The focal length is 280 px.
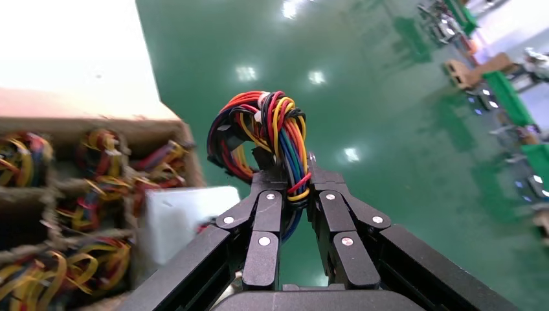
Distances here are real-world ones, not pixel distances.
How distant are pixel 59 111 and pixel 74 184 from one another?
10.1 centimetres

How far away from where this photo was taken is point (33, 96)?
372mm

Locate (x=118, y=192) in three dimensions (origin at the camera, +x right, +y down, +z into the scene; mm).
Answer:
(-226, 49, 403)

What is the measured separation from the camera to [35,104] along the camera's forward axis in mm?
366

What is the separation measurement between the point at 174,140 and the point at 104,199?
15.0 cm

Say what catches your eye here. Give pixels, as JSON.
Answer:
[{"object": "box", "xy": [180, 220]}, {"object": "wires", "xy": [265, 129]}]

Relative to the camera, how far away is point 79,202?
379 mm

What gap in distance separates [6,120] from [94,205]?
142 millimetres

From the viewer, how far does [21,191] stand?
1.070 feet

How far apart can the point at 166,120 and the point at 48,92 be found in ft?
0.523

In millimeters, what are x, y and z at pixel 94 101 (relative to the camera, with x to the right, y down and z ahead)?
(-276, -87, 425)

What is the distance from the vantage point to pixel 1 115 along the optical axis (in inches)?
13.24

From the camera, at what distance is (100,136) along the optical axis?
0.407m

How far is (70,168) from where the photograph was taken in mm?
431

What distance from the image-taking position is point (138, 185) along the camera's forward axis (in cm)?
41.9
